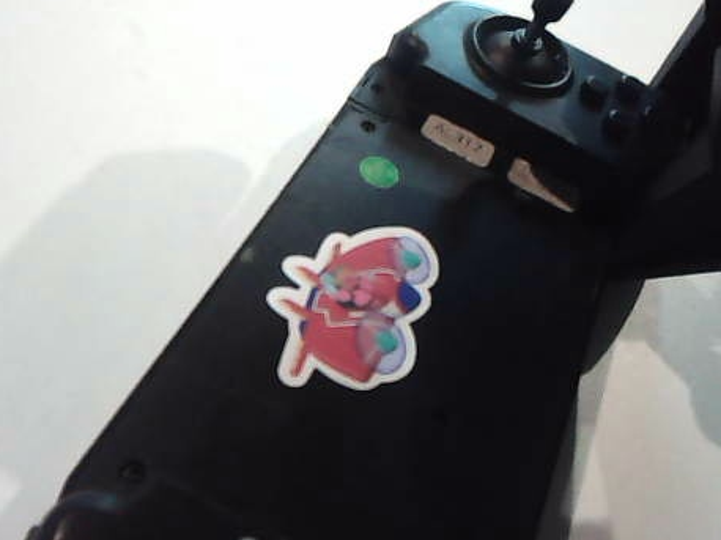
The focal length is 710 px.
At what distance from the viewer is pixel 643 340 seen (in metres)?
0.218

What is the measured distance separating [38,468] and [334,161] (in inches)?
3.72

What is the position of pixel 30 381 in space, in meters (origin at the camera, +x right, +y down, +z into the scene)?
(-0.070, 0.024, 0.149)

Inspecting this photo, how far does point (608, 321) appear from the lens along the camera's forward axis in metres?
0.205

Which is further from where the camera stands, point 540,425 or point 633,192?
point 633,192

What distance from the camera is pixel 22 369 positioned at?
15.0 cm

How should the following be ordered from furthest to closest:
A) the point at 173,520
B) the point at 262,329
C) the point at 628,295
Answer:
the point at 628,295
the point at 262,329
the point at 173,520

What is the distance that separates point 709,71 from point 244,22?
0.138m

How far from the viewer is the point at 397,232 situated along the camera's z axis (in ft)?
0.547

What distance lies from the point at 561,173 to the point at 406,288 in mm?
60

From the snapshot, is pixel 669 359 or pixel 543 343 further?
pixel 669 359

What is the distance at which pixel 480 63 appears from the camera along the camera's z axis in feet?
0.632

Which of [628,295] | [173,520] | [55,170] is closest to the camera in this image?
[173,520]

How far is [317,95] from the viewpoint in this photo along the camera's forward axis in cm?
22.5

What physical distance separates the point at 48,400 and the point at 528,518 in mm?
100

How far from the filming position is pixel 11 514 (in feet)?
0.443

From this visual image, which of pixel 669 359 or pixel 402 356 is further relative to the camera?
pixel 669 359

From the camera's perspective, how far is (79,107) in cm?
19.0

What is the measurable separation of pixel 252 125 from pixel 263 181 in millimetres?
20

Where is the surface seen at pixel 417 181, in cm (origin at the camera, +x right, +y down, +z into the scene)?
(1.4, -2.2, 17.8)

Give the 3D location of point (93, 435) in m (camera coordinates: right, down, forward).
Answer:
(-0.056, 0.035, 0.148)

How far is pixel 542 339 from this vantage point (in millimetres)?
161

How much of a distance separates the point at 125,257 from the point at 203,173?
35 mm
